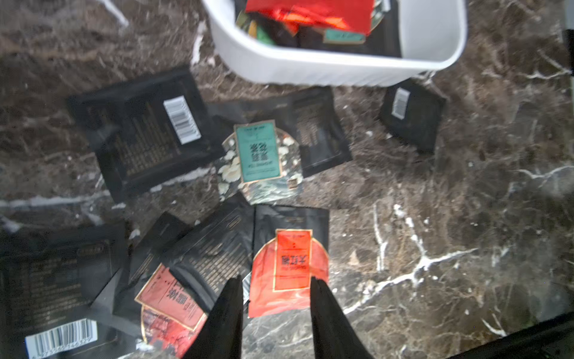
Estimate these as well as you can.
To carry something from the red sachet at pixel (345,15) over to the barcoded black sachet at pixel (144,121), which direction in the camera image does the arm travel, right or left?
left
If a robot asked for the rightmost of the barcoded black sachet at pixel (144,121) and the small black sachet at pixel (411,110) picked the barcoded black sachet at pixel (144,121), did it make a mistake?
yes
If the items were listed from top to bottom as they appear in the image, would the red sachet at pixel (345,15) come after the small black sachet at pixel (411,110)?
no
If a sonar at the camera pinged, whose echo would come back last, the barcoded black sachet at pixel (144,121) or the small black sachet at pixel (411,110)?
the small black sachet
